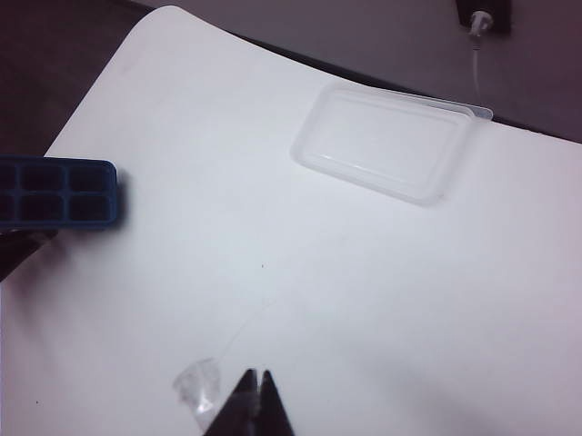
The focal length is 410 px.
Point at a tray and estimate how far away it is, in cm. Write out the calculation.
Pixel: (57, 191)
Edges: (60, 158), (60, 229)
Size in pixels = 229 − 158 = 71 px
Real size ≈ 5.9 cm
Depth = focal length × real size ÷ size in pixels = 410 × 5.9 ÷ 71 = 34.1 cm
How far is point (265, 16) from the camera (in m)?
1.13
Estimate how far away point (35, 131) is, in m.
1.82
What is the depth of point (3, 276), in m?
0.35
